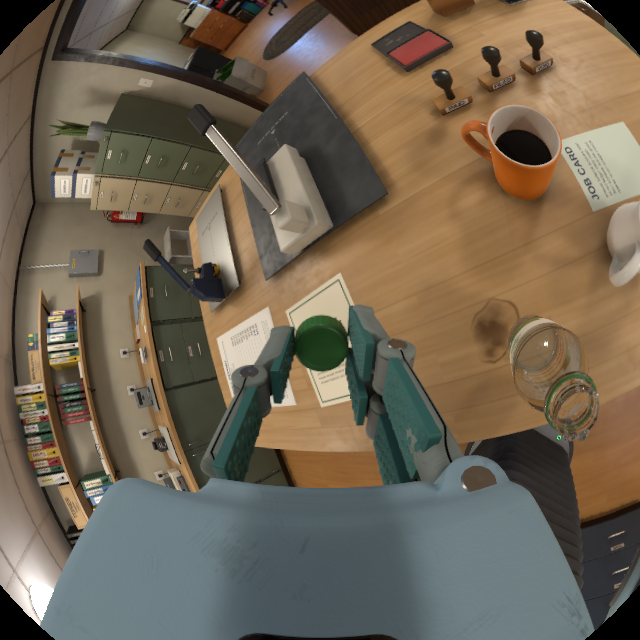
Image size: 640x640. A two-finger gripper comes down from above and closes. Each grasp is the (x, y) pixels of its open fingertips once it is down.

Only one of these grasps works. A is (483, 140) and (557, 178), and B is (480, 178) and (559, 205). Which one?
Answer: A

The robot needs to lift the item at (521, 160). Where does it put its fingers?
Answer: [[488, 159], [556, 178]]

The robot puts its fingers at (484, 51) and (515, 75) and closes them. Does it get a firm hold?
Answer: Yes

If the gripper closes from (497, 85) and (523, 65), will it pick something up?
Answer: No

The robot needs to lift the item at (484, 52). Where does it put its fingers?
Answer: [[478, 66], [508, 61]]

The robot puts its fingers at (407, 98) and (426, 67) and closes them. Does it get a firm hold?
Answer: No

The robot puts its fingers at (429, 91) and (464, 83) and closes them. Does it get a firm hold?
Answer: Yes

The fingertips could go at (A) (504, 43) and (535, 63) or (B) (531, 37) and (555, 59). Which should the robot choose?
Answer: B

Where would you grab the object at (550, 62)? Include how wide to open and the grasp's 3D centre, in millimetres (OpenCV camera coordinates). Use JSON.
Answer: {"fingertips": [[525, 51], [545, 45]], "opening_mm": 45, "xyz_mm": [296, -372, 89]}

